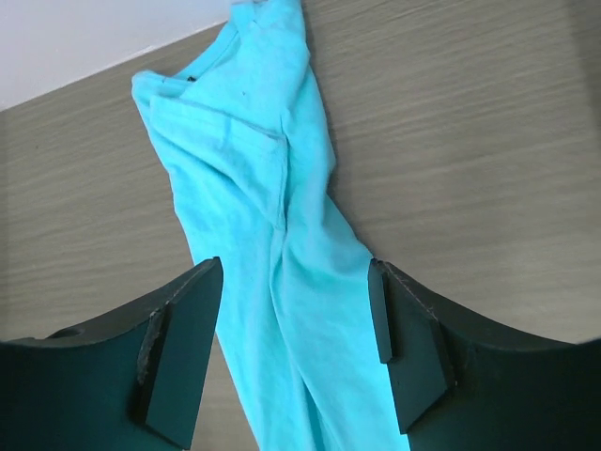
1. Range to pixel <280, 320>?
roughly 31.0 cm
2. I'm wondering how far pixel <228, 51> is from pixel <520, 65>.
roughly 25.9 cm
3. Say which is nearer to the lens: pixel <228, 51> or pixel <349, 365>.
pixel <349, 365>
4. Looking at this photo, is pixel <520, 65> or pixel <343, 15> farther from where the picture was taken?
pixel <343, 15>
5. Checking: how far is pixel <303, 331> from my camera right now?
roughly 30.1 cm
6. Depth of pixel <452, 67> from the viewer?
roughly 29.6 cm
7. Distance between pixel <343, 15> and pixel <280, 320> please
roughly 27.9 cm
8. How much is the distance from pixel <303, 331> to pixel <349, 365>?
roughly 4.7 cm
